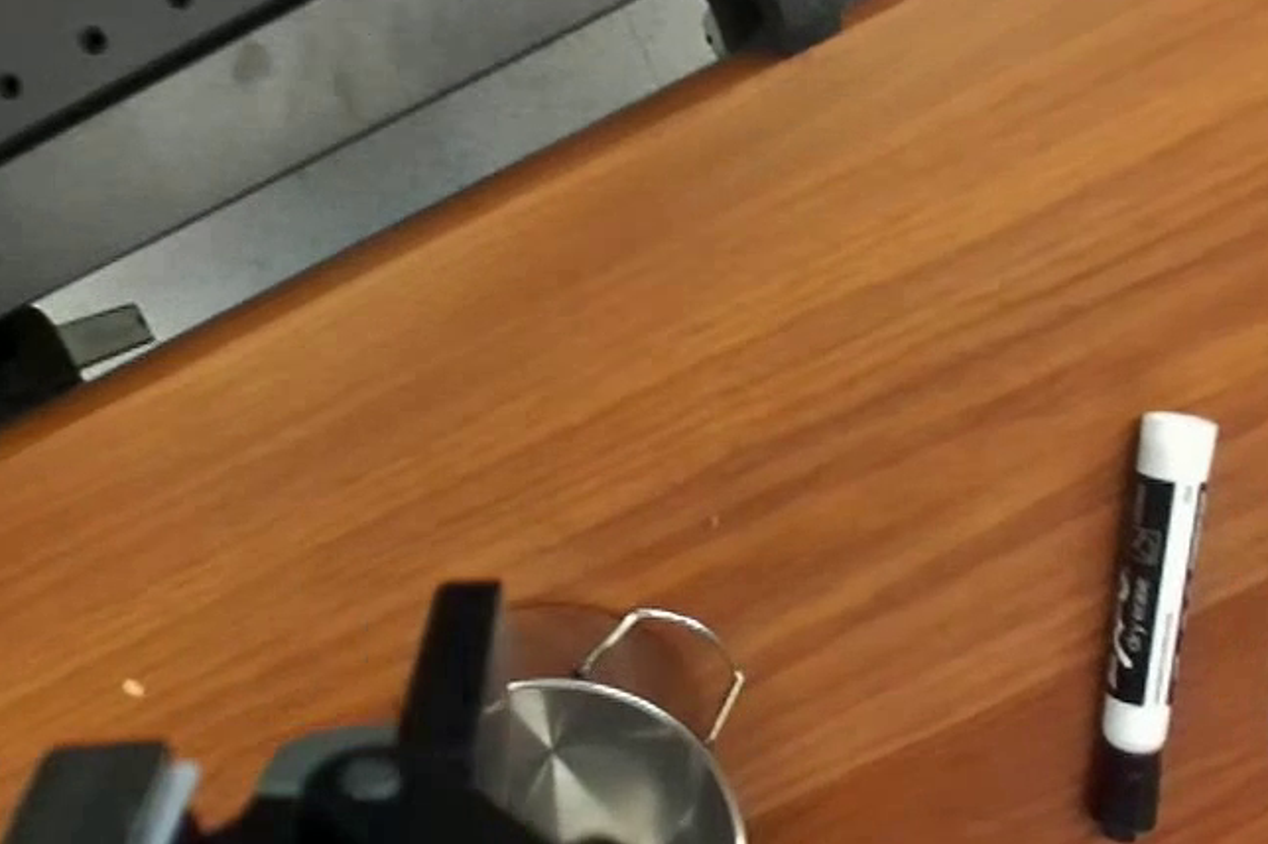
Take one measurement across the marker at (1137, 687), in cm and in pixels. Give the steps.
Real span ≈ 12.3 cm
Edge pixels: (1114, 838), (1181, 414)
Apparent span = √((1181 − 1114)² + (838 − 414)²) = 429 px
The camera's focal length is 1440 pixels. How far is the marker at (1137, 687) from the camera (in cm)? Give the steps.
Distance from the camera = focal length × real span ÷ apparent span = 1440 × 12.3 ÷ 429 = 41.3 cm
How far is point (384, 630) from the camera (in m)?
0.406
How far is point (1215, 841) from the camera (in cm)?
42.7
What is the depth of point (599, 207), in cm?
38.4
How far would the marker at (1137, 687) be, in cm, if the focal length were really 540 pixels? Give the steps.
Distance from the camera = focal length × real span ÷ apparent span = 540 × 12.3 ÷ 429 = 15.5 cm
